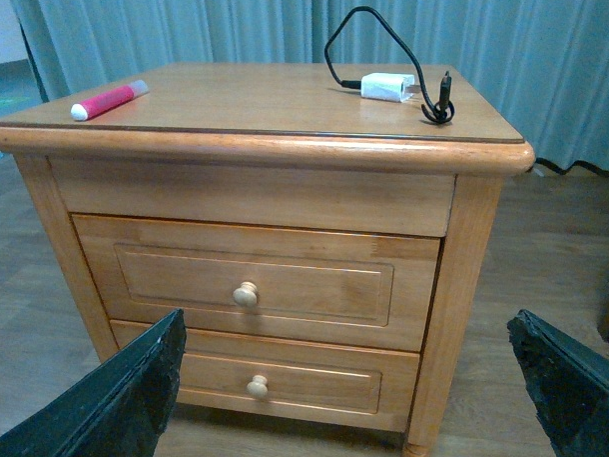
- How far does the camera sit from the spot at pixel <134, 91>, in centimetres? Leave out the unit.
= 44.2
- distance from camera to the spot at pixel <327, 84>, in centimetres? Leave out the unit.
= 49.3
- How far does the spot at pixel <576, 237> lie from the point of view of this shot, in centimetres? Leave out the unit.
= 109.3
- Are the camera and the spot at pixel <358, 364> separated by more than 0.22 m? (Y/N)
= Y.
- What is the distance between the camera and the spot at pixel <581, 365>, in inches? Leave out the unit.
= 3.0
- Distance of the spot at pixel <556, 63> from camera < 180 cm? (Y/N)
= Y.
